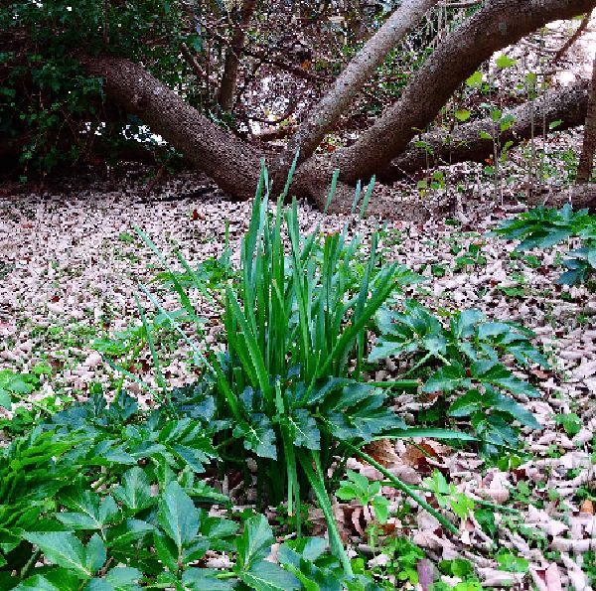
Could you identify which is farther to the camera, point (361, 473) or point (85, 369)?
point (85, 369)

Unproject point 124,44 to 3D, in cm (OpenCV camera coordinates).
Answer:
(-135, -196, 500)

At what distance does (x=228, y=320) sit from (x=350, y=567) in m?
0.67

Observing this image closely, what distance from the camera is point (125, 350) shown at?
2.00 metres

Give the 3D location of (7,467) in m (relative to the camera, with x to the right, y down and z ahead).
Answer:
(-0.53, 0.32, 1.18)

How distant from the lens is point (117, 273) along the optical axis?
3.49m

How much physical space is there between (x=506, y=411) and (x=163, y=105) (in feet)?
12.5

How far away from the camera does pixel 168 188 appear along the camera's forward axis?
5.14 meters

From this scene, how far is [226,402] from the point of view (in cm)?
164

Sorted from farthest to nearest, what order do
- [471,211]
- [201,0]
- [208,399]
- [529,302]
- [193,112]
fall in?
1. [201,0]
2. [193,112]
3. [471,211]
4. [529,302]
5. [208,399]

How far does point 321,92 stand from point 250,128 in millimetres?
768

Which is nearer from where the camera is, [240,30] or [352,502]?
[352,502]

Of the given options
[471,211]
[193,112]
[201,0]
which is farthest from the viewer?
[201,0]

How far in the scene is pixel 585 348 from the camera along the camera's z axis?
212 centimetres

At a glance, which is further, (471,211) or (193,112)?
(193,112)

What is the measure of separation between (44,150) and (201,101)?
4.63ft

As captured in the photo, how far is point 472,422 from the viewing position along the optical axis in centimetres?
167

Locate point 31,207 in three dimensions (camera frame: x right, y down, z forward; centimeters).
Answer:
(-200, -66, 481)

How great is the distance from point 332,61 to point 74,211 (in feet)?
9.59

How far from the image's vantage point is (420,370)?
210 cm

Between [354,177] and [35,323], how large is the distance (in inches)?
95.2

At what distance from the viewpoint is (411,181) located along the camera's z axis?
15.6ft

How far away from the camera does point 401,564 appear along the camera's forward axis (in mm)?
1365
